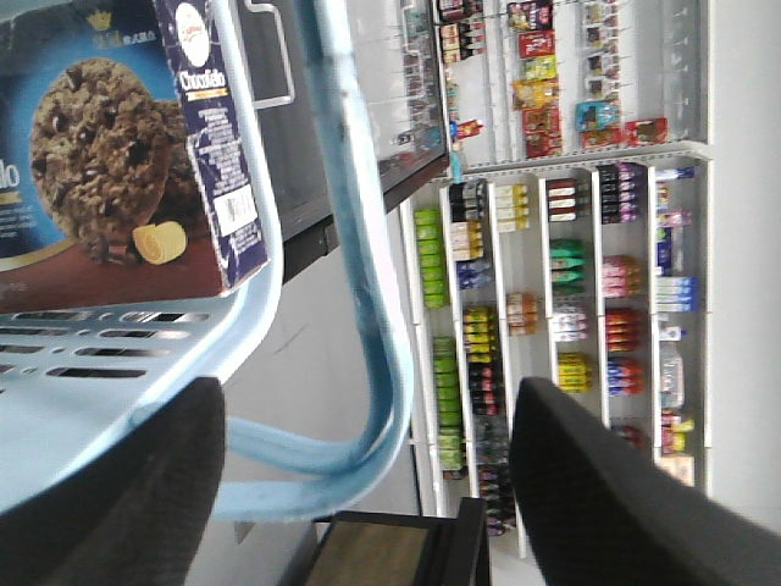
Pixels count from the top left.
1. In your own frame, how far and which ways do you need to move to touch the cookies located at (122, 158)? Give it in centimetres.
9.9 to the left, 2.3 up, 14.4 forward
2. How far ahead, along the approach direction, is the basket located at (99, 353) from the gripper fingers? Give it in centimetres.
14.8
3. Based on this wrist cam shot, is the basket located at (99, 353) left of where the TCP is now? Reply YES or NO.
YES
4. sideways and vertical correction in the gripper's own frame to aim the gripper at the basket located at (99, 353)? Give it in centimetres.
12.6 to the left, 6.9 down
